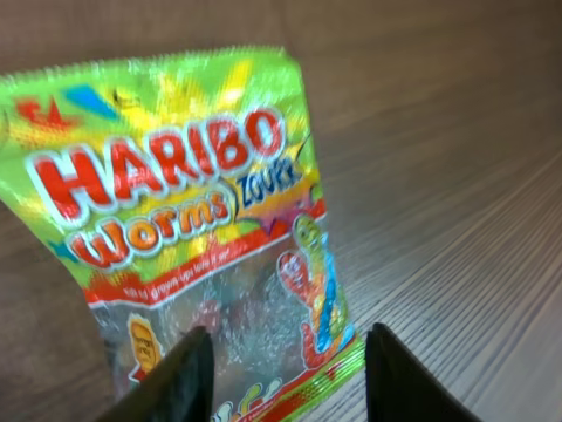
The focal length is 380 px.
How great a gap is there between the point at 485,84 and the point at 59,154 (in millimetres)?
353

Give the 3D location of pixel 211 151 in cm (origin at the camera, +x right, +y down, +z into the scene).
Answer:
(-2.9, -2.5, 16.3)

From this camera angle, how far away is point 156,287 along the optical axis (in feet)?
0.46

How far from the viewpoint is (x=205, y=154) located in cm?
16.1

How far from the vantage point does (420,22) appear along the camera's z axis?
0.29 m

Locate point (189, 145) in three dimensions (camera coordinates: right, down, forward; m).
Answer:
(-0.038, -0.027, 0.157)

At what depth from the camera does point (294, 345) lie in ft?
0.58

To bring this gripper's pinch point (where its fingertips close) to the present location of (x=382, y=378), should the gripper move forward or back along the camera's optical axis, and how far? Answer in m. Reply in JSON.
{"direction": "back", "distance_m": 0.026}

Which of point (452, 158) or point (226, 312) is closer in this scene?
point (226, 312)

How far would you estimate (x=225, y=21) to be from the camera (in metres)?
0.20

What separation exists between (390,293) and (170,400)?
0.22 metres

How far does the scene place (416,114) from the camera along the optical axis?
284 mm

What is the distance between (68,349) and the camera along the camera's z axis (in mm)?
153

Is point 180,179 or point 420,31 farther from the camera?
point 420,31

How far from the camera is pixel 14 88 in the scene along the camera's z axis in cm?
13.0

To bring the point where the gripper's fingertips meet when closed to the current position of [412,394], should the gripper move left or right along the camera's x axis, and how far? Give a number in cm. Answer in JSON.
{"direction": "right", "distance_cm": 2.1}

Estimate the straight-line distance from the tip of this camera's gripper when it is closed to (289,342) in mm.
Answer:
83

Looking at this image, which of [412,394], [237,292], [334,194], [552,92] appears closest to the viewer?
[412,394]

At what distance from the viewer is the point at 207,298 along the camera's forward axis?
15.2 centimetres

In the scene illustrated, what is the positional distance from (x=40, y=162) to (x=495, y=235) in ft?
1.16

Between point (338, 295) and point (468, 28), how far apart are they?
0.28m

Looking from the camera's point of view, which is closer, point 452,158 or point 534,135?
point 452,158

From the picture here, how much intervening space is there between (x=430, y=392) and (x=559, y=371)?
0.47m

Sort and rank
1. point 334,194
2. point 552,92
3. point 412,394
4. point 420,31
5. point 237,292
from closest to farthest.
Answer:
point 412,394
point 237,292
point 334,194
point 420,31
point 552,92

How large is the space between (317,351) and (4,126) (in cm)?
15.6

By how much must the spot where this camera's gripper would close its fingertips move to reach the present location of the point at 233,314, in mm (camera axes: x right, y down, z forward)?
(-22, 9, 63)

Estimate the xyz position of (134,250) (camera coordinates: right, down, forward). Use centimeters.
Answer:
(-5.2, 1.4, 13.7)
